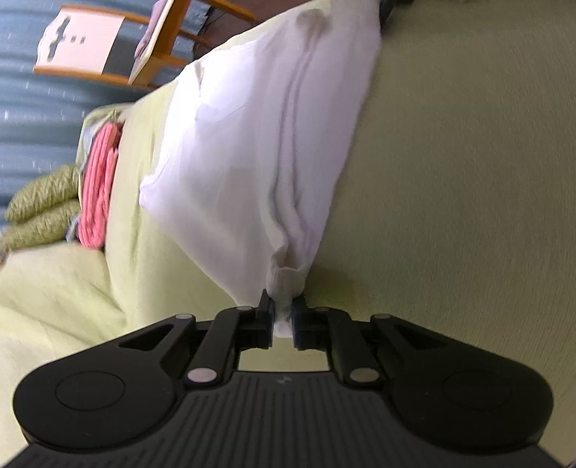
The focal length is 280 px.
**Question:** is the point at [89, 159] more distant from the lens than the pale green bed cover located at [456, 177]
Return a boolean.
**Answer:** True

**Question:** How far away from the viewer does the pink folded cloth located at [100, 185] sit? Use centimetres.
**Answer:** 72.8 centimetres.

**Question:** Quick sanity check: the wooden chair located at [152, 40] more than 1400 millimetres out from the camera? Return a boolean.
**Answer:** False

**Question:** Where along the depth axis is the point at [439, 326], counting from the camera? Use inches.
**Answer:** 3.7 inches.

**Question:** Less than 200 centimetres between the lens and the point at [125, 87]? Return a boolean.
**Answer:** True

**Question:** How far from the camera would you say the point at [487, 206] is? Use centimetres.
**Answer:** 8.3 centimetres.

